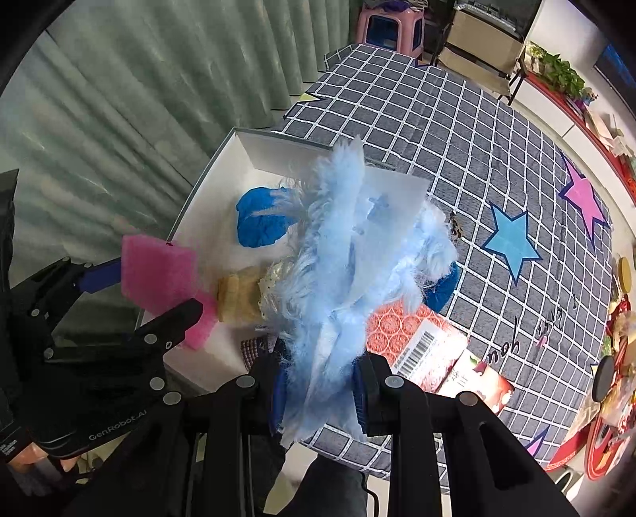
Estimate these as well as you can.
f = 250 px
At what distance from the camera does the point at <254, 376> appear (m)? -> about 0.079 m
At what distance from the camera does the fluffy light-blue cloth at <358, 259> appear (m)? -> about 0.079 m
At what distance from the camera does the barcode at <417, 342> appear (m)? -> about 0.146 m
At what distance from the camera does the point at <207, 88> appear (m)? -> about 0.570 m
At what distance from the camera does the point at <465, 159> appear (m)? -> about 0.318 m
